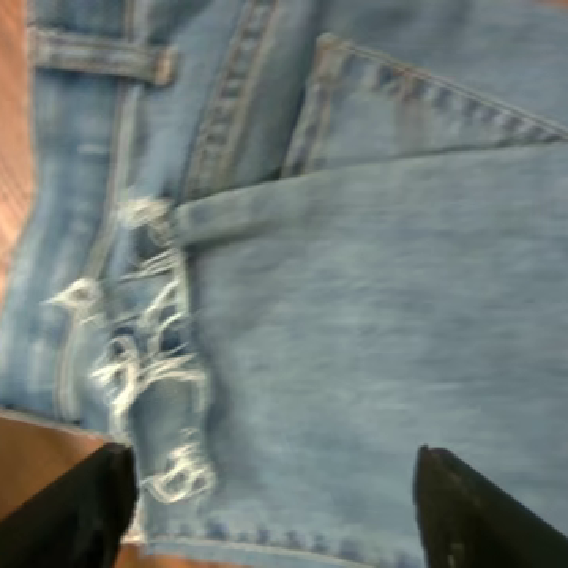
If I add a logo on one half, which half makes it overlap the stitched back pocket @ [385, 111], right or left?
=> right
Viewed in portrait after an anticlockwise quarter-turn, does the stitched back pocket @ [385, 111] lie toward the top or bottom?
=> top
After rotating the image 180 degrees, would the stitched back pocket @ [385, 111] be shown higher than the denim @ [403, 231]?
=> no
